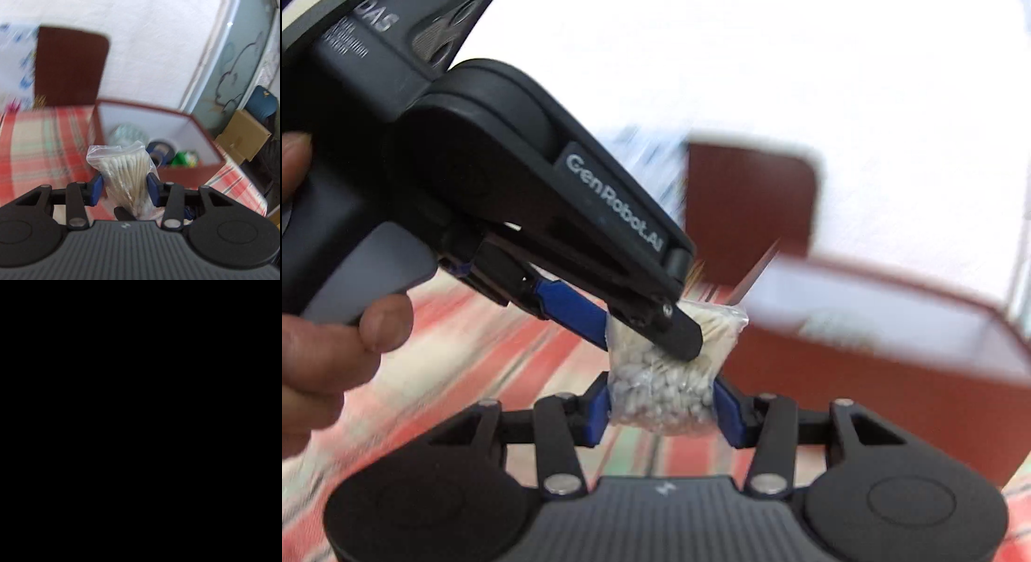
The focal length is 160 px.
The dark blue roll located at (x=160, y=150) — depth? Maybe 15.3 inches.
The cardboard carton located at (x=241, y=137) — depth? Maybe 44.1 inches.
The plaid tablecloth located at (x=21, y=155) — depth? Maybe 10.1 inches.
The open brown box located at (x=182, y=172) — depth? Maybe 10.7 inches.
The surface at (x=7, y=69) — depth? Maybe 10.3 inches.
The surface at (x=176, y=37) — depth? Maybe 20.2 inches.
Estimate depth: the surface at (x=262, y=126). The depth is 42.6 inches.
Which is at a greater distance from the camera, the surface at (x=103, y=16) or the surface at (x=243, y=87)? I'd go with the surface at (x=243, y=87).
